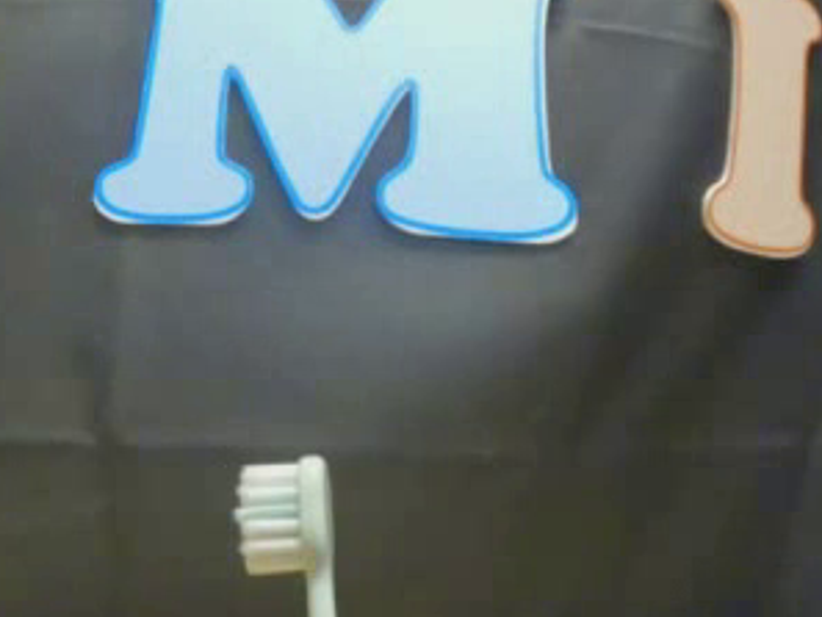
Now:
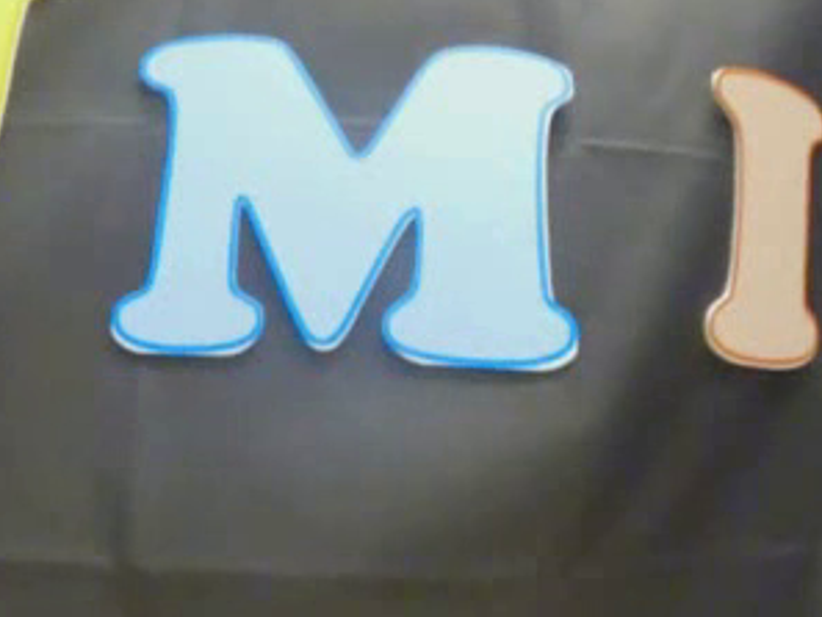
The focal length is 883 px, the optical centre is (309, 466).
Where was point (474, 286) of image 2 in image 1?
[471, 157]
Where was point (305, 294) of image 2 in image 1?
[296, 163]
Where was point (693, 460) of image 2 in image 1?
[691, 344]
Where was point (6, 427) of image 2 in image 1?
out of view
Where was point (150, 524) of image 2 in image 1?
[134, 401]
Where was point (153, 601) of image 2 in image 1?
[137, 483]
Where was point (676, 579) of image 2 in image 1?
[672, 468]
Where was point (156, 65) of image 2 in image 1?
out of view
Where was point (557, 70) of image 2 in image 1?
out of view
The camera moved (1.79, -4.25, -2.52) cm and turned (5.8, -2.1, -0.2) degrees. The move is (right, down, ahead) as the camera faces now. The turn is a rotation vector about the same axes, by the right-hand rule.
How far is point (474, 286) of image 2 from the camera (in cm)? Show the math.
Same point in image 1: (471, 157)
Lens distortion: too large to triangulate
Estimated depth ≈ 76.3 cm
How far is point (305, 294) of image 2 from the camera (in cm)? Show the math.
Same point in image 1: (296, 163)
Lens distortion: too large to triangulate
Estimated depth ≈ 73.7 cm
